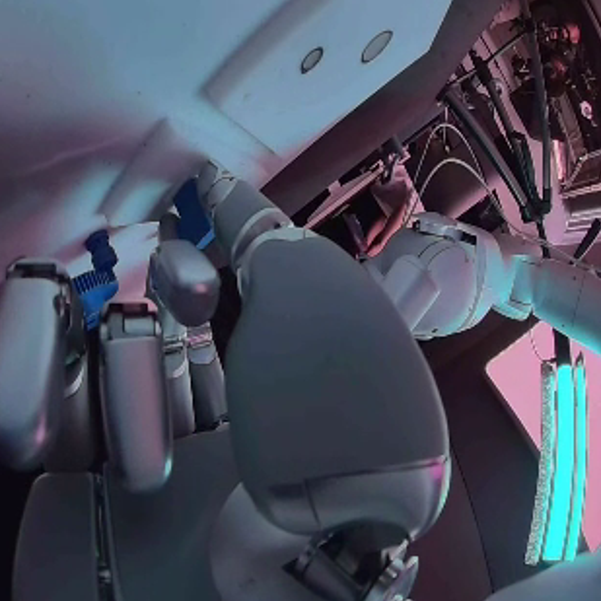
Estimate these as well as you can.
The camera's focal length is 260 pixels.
I need to know which of point (141, 141) and point (343, 59) is farther from the camera.
(A) point (343, 59) (B) point (141, 141)
A
Which of point (174, 207) and point (253, 162) is the camera farther from?
(A) point (253, 162) (B) point (174, 207)
A
Distance from camera to point (382, 174): does it exceed 200 cm?
(A) No (B) Yes
A
How far from point (141, 141) is point (135, 69)?
(A) 2.9 cm (B) 5.9 cm
A
Less than 2 cm from the camera: is that where point (135, 69) is?
(A) No (B) Yes
A
I want to know how far point (156, 156) is from the camera.
(A) 12.6 cm (B) 8.3 cm (C) 19.1 cm (D) 5.5 cm
B
how far between point (156, 156) and point (253, 162)
(A) 3.1 cm (B) 8.7 cm (C) 5.2 cm
B
